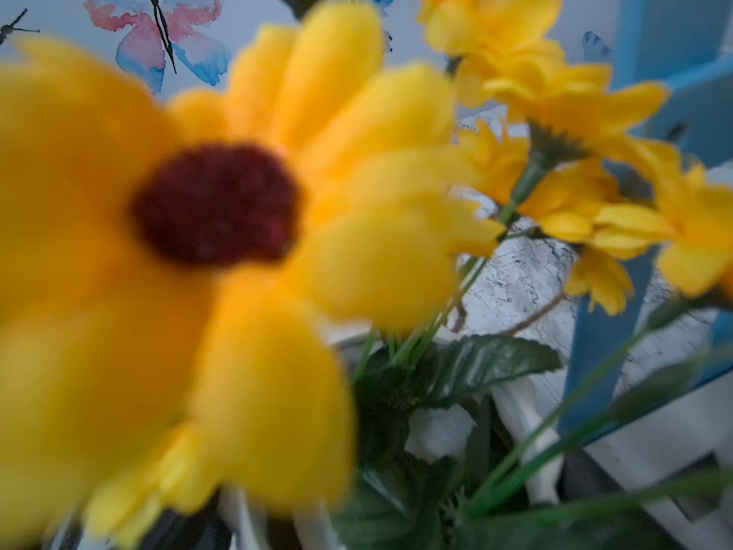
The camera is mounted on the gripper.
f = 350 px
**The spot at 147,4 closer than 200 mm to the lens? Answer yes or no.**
No

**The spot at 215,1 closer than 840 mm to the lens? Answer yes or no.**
Yes

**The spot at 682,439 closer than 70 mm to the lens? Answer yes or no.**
No

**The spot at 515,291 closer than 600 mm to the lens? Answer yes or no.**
Yes

